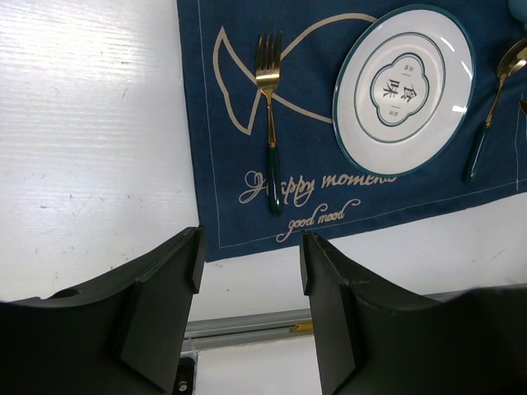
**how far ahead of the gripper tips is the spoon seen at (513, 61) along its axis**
Approx. 28.2 centimetres.

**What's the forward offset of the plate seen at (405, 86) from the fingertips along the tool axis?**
Approx. 24.5 centimetres.

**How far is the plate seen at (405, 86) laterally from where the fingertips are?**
Right by 16.2 centimetres.

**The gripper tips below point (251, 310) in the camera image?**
No.

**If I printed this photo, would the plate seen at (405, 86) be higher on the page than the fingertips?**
Yes.

